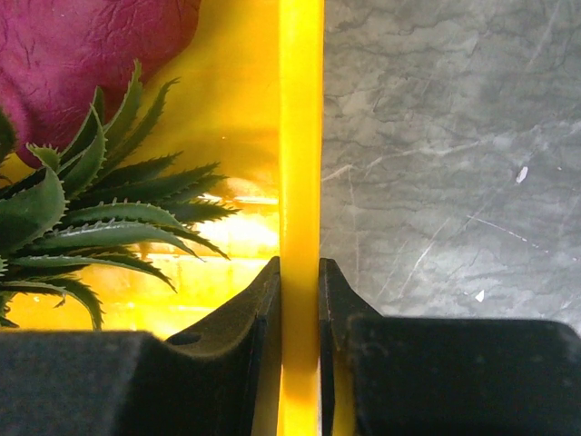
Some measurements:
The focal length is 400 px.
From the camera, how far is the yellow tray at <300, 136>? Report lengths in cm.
11.0
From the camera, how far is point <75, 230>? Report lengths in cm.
14.2
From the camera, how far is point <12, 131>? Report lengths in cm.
14.1
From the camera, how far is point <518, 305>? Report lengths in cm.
20.3
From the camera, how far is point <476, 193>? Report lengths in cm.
18.5
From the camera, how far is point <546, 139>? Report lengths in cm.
17.5
